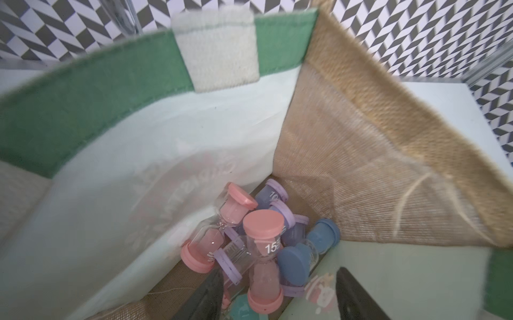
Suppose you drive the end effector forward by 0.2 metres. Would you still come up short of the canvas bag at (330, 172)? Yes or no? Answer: No.
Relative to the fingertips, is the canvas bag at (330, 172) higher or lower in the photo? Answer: Higher.
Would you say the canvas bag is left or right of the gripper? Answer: Right.
